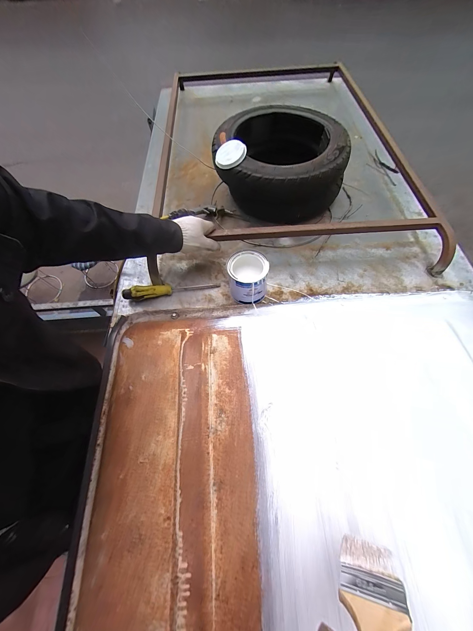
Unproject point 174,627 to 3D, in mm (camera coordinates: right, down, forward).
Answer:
(-74, 371, 280)

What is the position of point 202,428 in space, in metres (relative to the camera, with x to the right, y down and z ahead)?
(-0.055, 0.180, 0.377)

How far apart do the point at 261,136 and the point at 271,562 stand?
0.960m

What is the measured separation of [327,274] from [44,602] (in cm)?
256.4

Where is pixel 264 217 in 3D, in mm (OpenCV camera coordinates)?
(81, -287, 693)

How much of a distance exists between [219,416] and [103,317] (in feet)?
4.261

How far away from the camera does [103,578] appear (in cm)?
30.9

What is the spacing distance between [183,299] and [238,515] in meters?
0.422

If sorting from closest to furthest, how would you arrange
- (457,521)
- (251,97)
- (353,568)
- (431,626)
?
(353,568) → (431,626) → (457,521) → (251,97)

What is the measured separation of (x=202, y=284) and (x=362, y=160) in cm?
72.8

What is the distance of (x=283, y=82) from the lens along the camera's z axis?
1061mm

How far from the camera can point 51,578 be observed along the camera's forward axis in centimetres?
147.5

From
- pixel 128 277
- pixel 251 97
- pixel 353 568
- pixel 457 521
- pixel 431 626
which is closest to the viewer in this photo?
pixel 353 568

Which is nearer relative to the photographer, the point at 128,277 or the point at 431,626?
the point at 431,626

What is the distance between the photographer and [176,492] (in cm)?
34.0

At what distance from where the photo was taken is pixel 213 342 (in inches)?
17.81

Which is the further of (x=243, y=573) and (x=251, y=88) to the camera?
(x=251, y=88)

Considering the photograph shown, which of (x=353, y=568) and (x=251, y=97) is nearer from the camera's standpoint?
(x=353, y=568)

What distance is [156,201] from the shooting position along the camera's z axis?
76.1cm

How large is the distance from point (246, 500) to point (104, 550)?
8.06 inches

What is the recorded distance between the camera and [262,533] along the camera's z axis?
31.8cm

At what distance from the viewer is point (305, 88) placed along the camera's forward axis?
109.8cm

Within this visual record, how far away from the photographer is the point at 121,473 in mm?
361
